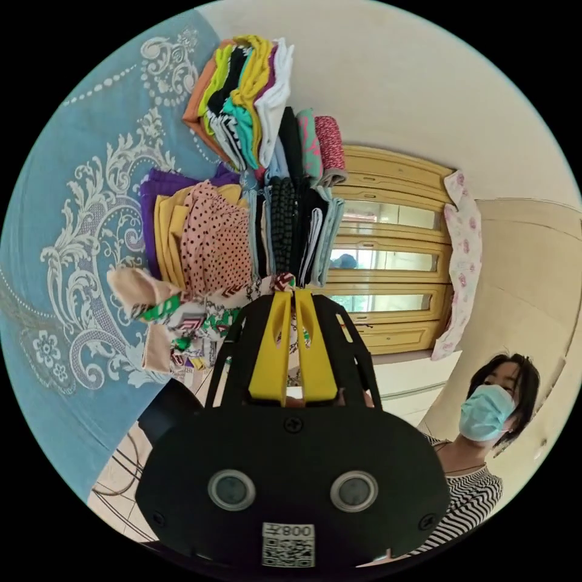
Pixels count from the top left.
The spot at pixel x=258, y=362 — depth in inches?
About 2.8 inches.
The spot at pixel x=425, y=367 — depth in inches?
About 57.9 inches.
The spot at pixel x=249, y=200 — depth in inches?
About 23.6 inches.
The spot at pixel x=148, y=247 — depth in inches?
About 8.6 inches.
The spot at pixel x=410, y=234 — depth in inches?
About 42.7 inches.
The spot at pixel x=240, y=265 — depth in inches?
About 20.1 inches.
